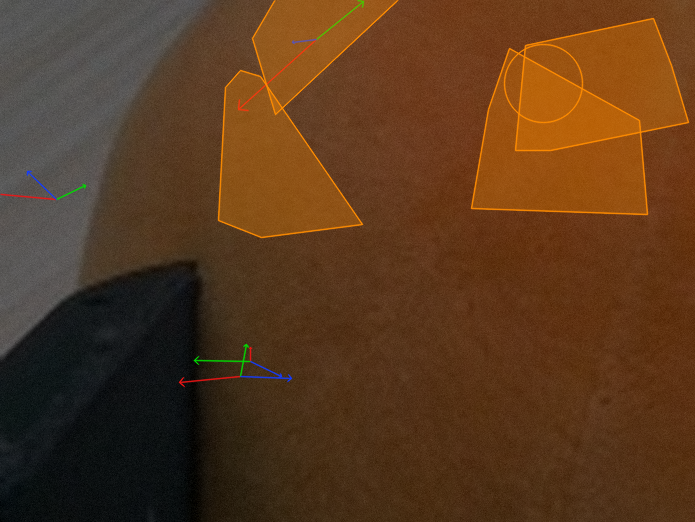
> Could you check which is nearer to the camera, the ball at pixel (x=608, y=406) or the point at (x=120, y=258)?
ball at pixel (x=608, y=406)
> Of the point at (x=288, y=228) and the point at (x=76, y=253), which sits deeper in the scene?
point at (x=76, y=253)
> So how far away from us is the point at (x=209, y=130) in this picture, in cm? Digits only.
9.6
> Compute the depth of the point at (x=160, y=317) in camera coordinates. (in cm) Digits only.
8.5
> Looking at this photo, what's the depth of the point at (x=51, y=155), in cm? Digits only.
22.5
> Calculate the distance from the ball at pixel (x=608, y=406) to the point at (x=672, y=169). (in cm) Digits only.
1.9
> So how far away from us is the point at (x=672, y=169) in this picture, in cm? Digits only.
7.9
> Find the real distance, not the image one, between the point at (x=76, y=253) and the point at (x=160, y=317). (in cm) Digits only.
12.8
